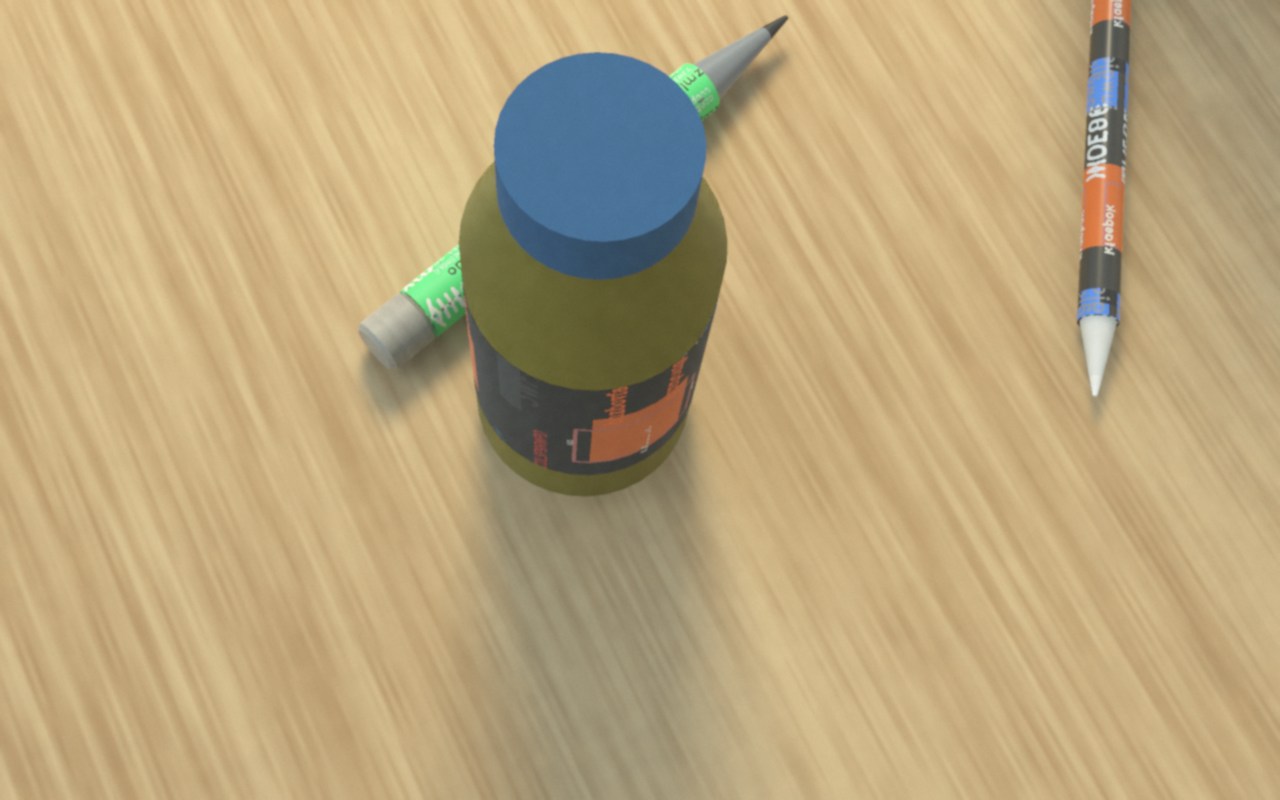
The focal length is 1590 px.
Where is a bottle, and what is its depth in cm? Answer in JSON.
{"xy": [591, 273], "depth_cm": 22.9}
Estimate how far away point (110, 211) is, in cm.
33.0
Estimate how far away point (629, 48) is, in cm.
35.0
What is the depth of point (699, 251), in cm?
24.2
